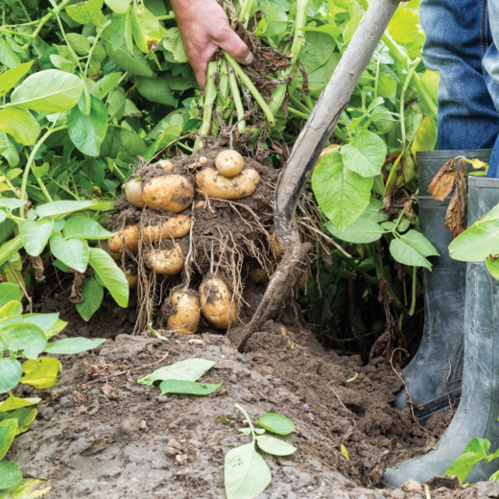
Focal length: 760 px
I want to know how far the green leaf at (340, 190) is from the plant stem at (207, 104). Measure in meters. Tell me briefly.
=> 0.244 m
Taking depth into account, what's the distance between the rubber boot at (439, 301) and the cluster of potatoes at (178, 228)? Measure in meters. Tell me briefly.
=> Close to 0.361 m.
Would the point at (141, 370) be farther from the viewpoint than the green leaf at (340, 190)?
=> no
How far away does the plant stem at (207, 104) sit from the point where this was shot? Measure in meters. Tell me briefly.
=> About 1.072 m from the camera.
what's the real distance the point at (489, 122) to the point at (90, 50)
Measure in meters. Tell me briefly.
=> approx 0.556 m
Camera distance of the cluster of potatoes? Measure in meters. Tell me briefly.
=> Somewhere near 1.011 m.
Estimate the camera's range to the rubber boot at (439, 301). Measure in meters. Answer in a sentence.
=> It's about 1.024 m away.
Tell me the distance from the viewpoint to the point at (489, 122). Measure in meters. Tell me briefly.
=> Roughly 1.000 m from the viewpoint.
